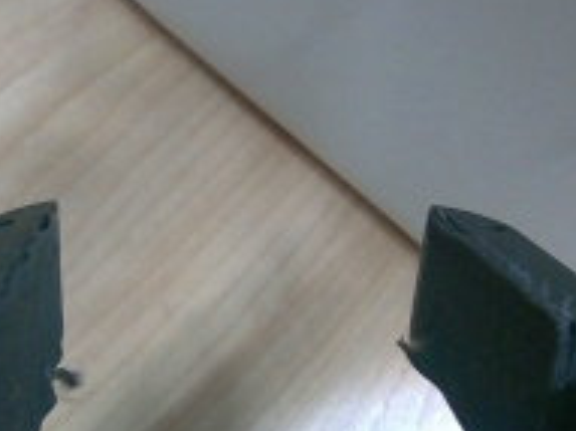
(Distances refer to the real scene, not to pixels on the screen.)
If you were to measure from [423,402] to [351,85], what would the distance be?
72 mm

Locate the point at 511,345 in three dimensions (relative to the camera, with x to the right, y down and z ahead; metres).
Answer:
(0.027, 0.016, 0.085)

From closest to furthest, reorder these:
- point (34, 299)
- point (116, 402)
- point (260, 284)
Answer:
1. point (34, 299)
2. point (116, 402)
3. point (260, 284)

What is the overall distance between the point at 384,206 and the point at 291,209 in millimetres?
22

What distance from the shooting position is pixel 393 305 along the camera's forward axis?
0.16m

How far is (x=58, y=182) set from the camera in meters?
0.15

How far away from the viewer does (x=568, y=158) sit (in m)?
0.13

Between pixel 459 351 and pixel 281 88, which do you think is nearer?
pixel 459 351

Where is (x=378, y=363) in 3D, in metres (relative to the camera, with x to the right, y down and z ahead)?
(0.020, 0.034, 0.153)

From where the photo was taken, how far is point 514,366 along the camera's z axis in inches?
3.32

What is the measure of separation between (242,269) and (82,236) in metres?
0.04

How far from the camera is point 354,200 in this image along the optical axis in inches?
6.85

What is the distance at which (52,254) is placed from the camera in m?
0.10

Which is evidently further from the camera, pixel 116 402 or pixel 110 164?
pixel 110 164

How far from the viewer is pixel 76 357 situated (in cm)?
13.0

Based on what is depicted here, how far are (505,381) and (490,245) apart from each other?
0.02 meters

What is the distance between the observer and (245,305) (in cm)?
14.9

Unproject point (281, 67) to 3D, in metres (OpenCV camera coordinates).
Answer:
(-0.002, -0.035, 0.157)

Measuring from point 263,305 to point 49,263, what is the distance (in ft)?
0.22

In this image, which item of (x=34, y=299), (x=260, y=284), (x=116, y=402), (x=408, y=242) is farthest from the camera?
(x=408, y=242)

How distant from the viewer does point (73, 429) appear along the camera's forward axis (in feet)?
0.40

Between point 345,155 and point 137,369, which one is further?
point 345,155
